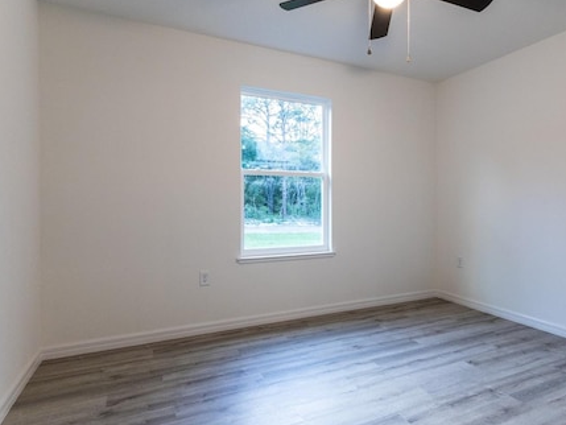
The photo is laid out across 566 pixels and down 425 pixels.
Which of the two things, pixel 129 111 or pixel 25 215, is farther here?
pixel 129 111

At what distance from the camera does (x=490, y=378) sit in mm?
2172

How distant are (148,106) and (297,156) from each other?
4.40ft

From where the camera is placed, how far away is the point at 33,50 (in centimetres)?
270

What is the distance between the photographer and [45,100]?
284cm

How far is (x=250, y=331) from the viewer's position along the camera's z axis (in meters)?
3.21

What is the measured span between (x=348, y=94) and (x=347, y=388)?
2.73 metres

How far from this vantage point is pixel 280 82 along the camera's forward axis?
340 cm

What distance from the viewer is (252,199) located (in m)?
3.45

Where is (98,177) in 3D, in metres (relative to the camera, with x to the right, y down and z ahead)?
(-1.35, -0.26, 2.96)

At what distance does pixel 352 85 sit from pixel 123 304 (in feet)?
9.38

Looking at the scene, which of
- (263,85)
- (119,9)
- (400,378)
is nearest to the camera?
(400,378)

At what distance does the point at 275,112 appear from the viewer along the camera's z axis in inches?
138

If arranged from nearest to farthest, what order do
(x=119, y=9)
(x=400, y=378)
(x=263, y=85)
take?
(x=400, y=378) → (x=119, y=9) → (x=263, y=85)

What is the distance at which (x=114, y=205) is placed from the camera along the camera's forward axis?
2993mm

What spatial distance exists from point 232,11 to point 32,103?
1.48 meters

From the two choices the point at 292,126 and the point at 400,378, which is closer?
the point at 400,378

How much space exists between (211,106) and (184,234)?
1099mm

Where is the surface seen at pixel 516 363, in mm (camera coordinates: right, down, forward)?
(1617, 1044, 2346)

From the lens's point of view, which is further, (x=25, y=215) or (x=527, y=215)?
(x=527, y=215)

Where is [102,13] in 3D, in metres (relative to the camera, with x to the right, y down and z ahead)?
(-1.31, -1.47, 2.92)

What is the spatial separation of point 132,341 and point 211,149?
5.36 feet

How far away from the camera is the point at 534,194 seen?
2982mm
